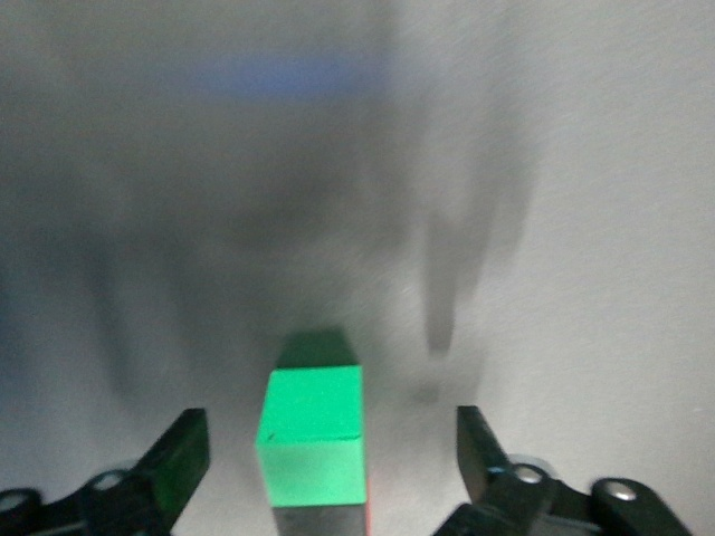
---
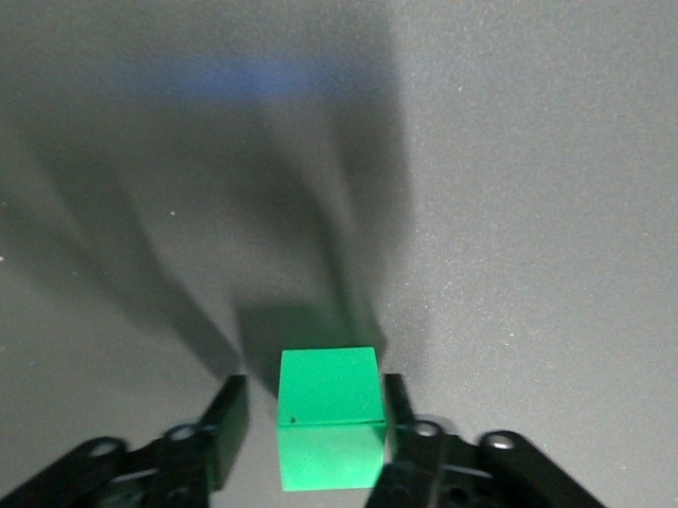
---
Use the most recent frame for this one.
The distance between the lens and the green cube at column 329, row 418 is 12.9cm.
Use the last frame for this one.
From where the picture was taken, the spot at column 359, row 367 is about 14.7cm away.
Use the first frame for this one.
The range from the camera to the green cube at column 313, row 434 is 13.8cm.
